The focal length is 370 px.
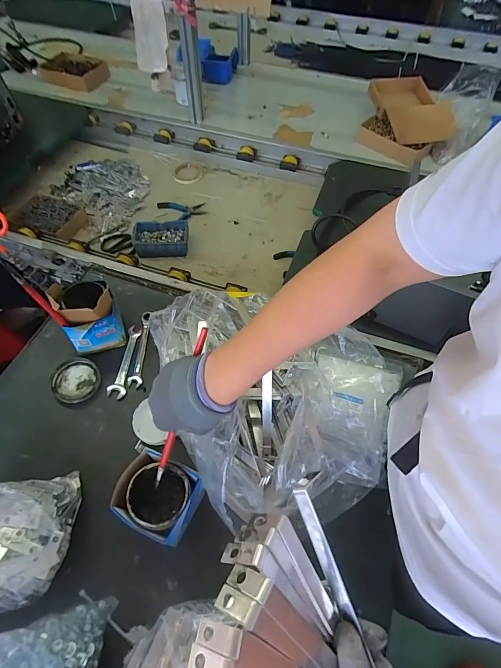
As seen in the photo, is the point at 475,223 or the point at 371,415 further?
the point at 371,415

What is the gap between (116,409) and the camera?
0.668m

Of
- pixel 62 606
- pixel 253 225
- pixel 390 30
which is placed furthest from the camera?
pixel 390 30

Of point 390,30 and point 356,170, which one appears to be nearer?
point 356,170

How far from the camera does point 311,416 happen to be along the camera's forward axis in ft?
2.058

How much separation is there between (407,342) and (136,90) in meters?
1.279

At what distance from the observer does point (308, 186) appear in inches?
45.55

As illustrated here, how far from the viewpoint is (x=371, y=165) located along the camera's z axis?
3.661ft

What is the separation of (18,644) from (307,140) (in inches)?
52.06

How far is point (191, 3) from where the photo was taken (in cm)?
93.8

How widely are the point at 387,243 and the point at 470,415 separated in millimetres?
170

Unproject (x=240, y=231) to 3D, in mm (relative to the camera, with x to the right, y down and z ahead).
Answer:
(-29, -296, 1050)

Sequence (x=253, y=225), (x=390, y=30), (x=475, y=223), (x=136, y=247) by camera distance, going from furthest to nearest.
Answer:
1. (x=390, y=30)
2. (x=253, y=225)
3. (x=136, y=247)
4. (x=475, y=223)

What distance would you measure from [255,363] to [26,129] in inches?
48.10

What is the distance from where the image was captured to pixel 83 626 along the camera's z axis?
48.0 cm

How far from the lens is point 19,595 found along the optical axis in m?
0.468

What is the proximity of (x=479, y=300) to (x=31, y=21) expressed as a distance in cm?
213.8

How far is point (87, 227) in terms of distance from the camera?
1038 mm

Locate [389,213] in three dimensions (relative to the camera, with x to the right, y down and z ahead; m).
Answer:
(0.135, -0.117, 0.357)

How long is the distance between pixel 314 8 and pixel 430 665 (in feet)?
9.191

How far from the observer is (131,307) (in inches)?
31.58

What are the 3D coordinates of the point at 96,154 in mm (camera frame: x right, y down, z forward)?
(-524, -610, 1243)

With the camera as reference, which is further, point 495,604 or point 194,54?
point 194,54
